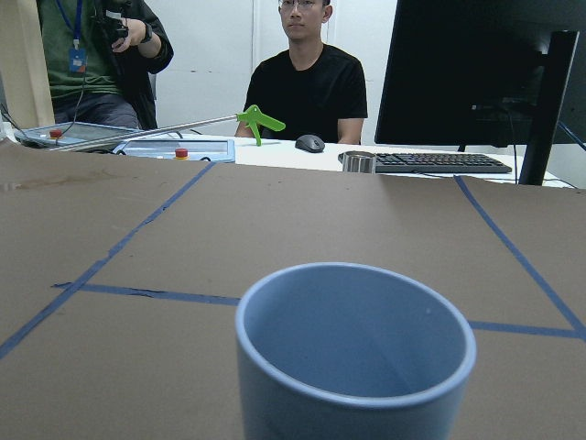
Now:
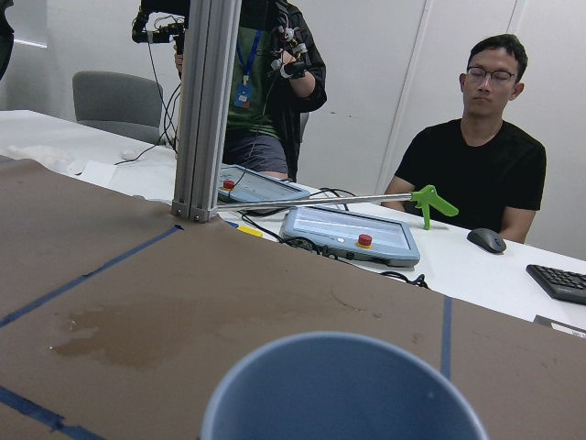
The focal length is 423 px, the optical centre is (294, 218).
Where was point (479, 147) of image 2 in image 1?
[306, 70]
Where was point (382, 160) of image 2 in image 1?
hidden
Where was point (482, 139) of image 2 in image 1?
[308, 63]
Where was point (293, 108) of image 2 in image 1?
[134, 65]
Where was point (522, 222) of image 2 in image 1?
[353, 129]
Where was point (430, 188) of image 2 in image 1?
[253, 107]
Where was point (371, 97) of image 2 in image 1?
[225, 50]
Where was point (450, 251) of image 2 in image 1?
[274, 156]
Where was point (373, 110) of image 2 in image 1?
[230, 62]
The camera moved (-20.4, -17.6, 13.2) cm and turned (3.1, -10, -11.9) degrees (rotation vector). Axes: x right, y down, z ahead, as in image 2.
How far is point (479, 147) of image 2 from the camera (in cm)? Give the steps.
Same point in image 1: (306, 70)
Lens distortion: small
Without the rotation = (306, 70) rotated by (-3.1, 10, 11.9) degrees = (408, 105)
Disparity in x = 408 - 479 = -71 px
Pixels from centre = 408 - 294 = 114 px
Depth = (focal length * move right - pixels from centre * move ahead) / disparity = (423 * (-20.4) - 114 * 13.2) / (-71) = (-8629.2 - 1504.8) / (-71) = -10134 / (-71) = 142.7 cm
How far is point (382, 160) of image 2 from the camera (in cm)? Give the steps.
Same point in image 1: hidden, so can't triangulate
Depth by eye: about 247.0 cm
